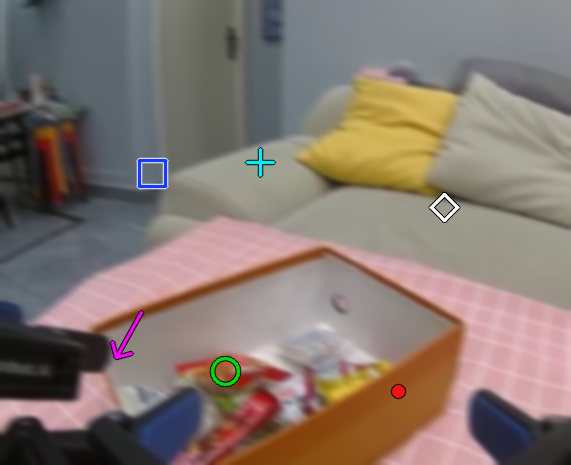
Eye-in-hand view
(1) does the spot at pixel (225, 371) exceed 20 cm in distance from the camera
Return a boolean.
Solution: true
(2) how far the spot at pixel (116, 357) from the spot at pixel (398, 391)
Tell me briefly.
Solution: 27.4 cm or so.
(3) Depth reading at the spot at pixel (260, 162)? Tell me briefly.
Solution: Around 110.1 cm.
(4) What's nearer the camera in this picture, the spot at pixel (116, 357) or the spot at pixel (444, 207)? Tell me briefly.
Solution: The spot at pixel (116, 357) is nearer the lens.
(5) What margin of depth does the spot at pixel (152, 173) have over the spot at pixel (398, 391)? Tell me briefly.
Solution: The gap is 214.1 cm.
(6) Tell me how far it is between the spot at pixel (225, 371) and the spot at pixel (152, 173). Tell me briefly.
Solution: About 224.7 cm, straight-line.
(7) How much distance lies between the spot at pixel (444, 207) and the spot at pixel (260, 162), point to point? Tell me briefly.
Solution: That's roughly 48.6 cm.
